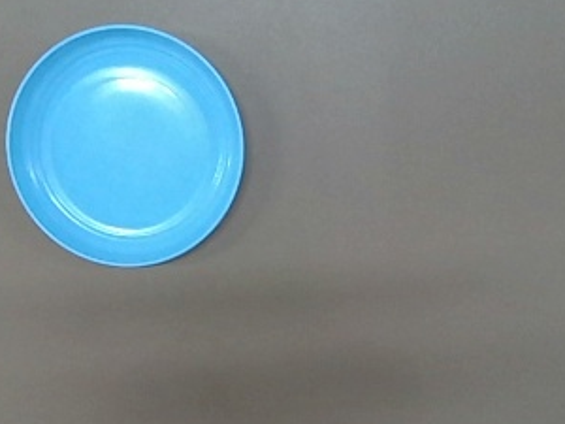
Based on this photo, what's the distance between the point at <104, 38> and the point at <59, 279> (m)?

approx. 0.213 m

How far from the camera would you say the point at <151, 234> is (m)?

approx. 0.620 m

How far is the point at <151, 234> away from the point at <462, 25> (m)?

approx. 0.307 m

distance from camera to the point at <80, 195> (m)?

approx. 0.617 m

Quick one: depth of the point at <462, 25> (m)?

approx. 0.612 m

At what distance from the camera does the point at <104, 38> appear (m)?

approx. 0.590 m

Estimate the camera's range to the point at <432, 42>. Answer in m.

approx. 0.613 m

